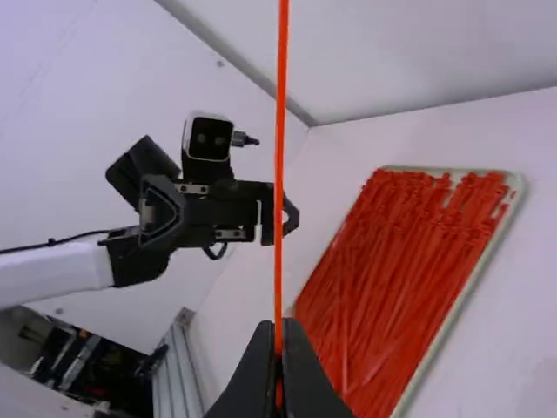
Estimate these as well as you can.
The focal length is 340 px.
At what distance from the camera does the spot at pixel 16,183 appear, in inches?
29.5 inches.
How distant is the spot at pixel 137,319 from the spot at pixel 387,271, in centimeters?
70.2 centimeters.
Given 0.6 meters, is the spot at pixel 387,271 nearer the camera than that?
Yep.
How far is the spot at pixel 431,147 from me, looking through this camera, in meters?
0.526 meters.
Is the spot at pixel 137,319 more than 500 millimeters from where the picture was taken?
Yep.
